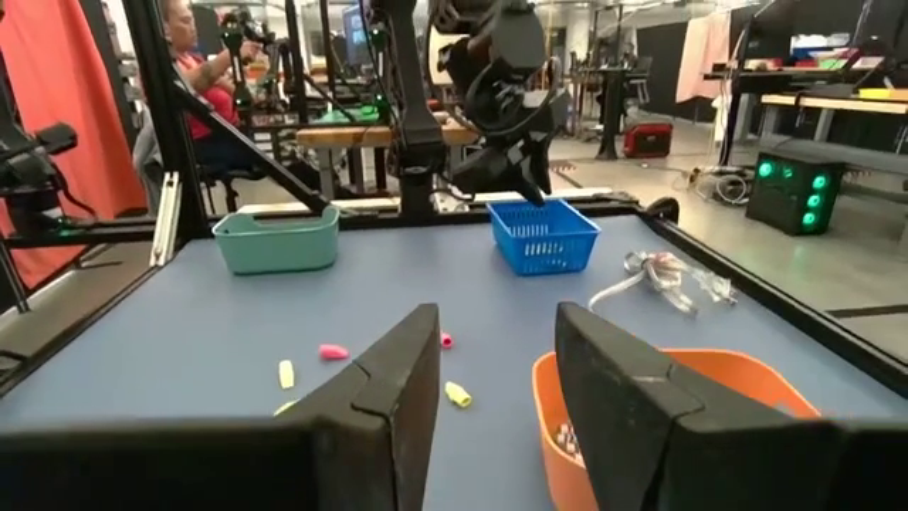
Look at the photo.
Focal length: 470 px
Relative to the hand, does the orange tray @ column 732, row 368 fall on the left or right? right
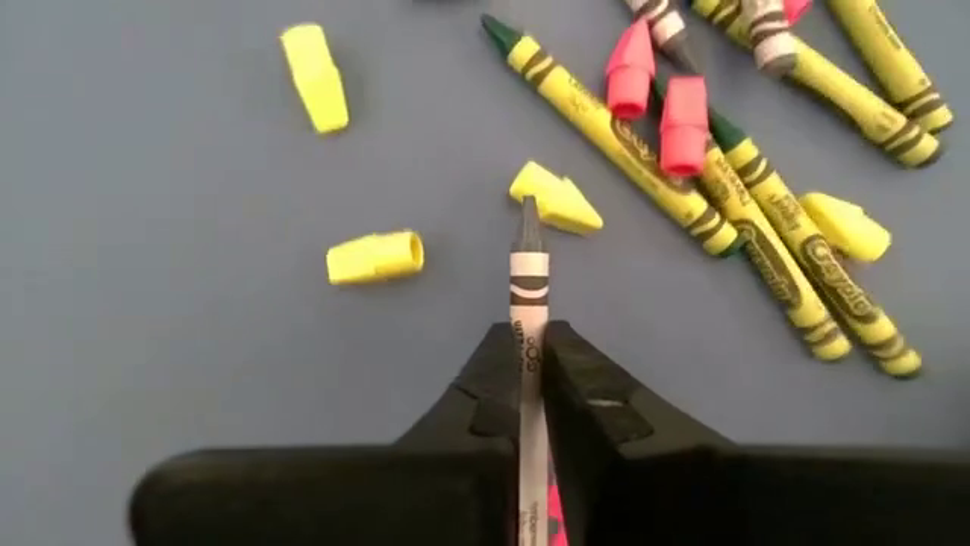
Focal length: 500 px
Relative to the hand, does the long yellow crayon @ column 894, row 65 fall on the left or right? right
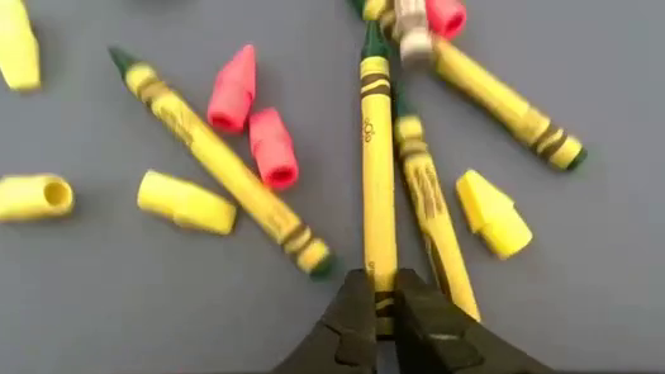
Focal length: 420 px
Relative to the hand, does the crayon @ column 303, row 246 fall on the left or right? left
